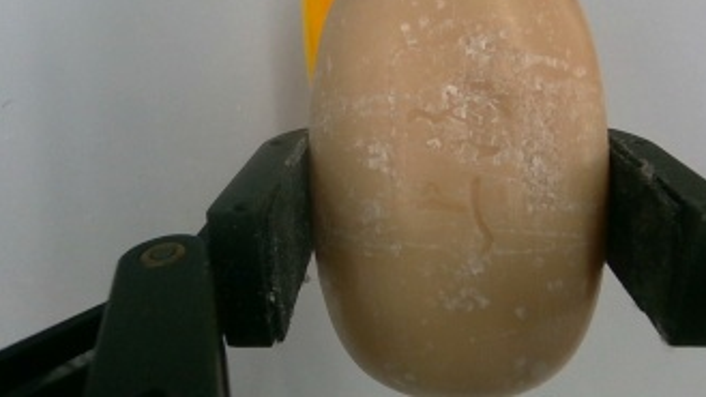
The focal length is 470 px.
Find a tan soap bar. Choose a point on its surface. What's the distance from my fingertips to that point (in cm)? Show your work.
Where the fingertips would meet: pixel (452, 166), depth ~ 11.2 cm
Tan soap bar: pixel (458, 129), depth ~ 7.1 cm
Ahead = object depth - fingertip depth = 7.1 - 11.2 = -4.1 cm
Right of the fingertips ~ -0.2 cm
Down from the fingertips ~ -0.8 cm
Total distance = sqrt(ahead**2 + right**2 + down**2) = sqrt((-4.1)**2 + (-0.2)**2 + (-0.8)**2) = 4.2 cm
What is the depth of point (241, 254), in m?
0.065
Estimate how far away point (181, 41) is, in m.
0.170
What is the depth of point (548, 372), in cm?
7.8
